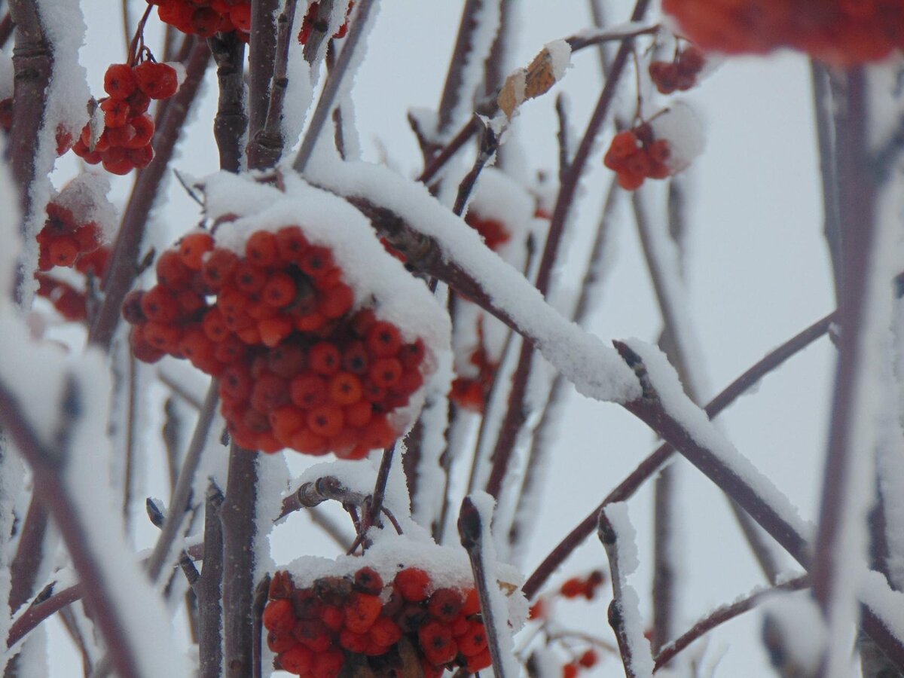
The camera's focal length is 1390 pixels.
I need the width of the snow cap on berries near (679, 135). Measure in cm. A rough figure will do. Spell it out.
three centimetres
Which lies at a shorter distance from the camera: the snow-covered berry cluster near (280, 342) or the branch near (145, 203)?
the snow-covered berry cluster
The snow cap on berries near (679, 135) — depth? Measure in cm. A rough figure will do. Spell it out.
fifty-nine centimetres
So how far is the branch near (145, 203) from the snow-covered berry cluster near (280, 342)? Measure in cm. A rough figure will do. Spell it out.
twenty-four centimetres
